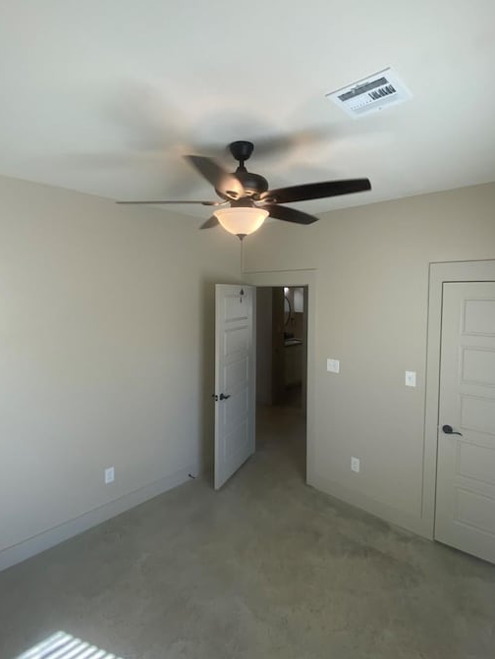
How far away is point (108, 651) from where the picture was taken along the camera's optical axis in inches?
80.7

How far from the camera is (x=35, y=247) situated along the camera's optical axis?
100 inches

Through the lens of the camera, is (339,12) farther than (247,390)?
No

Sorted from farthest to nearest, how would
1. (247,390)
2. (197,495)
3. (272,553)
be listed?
(247,390), (197,495), (272,553)

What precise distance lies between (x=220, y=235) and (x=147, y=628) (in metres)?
3.25

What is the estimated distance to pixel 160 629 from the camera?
2.18 m

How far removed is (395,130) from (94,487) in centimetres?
334

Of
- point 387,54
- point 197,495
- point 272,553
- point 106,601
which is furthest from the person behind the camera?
point 197,495

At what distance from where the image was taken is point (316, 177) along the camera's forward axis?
2.39 m

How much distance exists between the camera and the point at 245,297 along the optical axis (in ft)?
13.0

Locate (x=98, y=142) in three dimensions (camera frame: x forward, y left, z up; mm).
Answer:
(1844, 796, 1000)

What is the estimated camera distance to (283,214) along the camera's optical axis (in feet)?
6.51

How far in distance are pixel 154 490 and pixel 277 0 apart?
3683 millimetres

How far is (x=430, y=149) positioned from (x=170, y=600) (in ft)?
10.3

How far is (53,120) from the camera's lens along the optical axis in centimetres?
161

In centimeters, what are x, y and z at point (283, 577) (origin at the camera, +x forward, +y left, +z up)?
(259, -24, -171)

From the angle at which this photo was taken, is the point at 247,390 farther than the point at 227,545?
Yes

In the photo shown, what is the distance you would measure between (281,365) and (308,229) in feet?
11.1

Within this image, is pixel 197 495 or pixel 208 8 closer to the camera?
pixel 208 8

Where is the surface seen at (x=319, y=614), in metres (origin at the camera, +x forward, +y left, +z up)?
(2.31, -0.44, -1.73)

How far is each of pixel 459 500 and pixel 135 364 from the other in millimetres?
2843

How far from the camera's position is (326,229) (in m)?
3.40

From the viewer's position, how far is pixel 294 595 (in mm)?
2447
